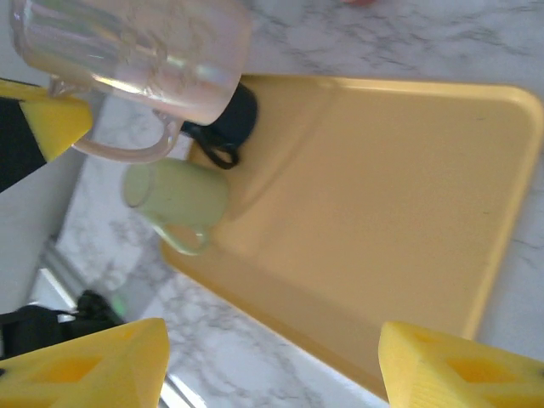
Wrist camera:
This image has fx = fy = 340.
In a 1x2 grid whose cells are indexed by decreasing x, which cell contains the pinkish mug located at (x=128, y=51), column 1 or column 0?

column 1

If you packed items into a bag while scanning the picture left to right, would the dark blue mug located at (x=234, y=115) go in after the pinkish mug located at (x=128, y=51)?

yes

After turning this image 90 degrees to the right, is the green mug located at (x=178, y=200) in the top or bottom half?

top

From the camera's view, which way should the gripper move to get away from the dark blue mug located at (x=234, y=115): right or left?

right

